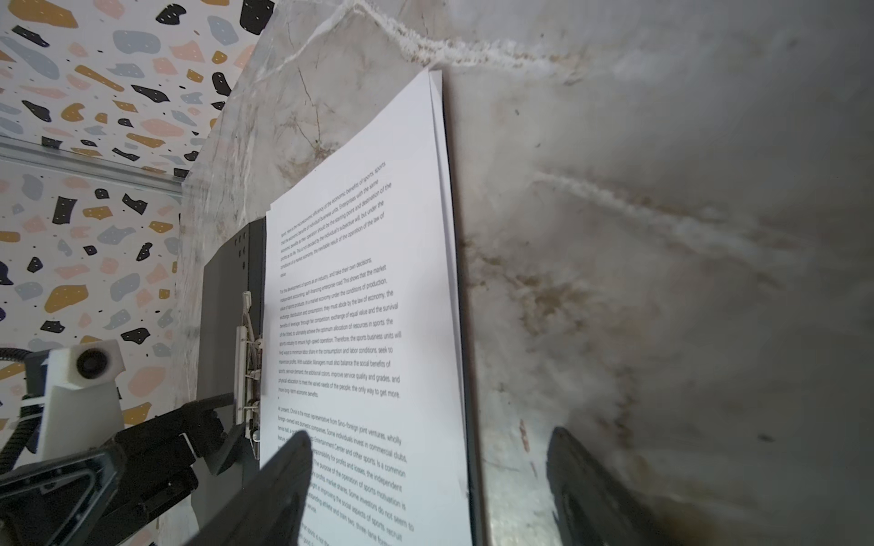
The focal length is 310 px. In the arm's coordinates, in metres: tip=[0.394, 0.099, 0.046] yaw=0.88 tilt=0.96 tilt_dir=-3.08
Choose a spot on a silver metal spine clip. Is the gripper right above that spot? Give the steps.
Silver metal spine clip: at (248, 373)
Going straight down, the gripper lands at: (480, 424)
Gap right in the picture ≈ -0.231 m
Gap up in the picture ≈ -0.003 m
Picture right, in the arm's axes = (cos(yaw), sin(yaw)) = (cos(0.88), sin(0.88)) = (0.637, 0.771)
Picture up, in the arm's axes = (-sin(yaw), cos(yaw)) = (-0.771, 0.637)
Move = gap right · picture right + gap up · picture up = -0.231 · (0.637, 0.771) + (-0.003) · (-0.771, 0.637) = (-0.145, -0.180) m
Target = tip + move = (0.394, 0.099) + (-0.145, -0.180) = (0.249, -0.081) m
Length of the move = √((-0.145)² + (-0.180)²) = 0.231 m
Lined up (within 0.02 m)? 0.231 ≥ 0.02, so no
